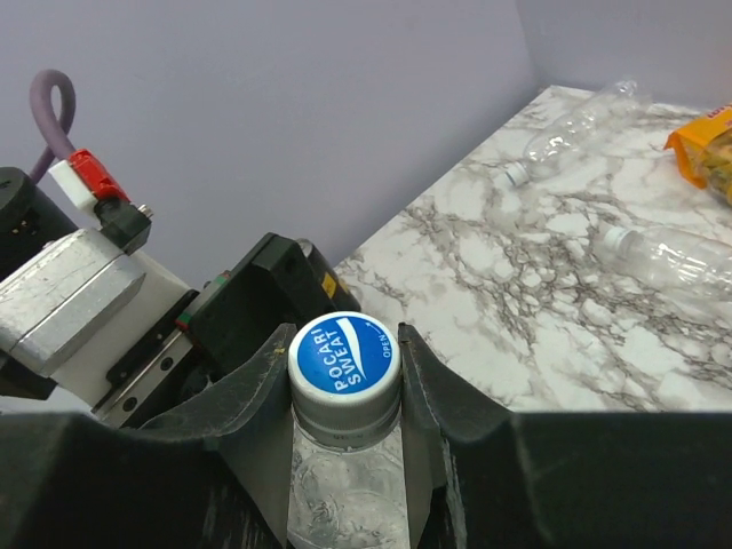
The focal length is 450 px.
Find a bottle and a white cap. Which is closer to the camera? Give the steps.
Bottle: at (611, 109), depth ≈ 62.0 cm
White cap: at (344, 360), depth ≈ 11.8 cm
Compare the depths: 11.8 < 62.0
Closer to the camera: white cap
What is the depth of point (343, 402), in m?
0.11
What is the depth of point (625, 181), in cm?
59.0
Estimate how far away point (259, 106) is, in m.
0.63
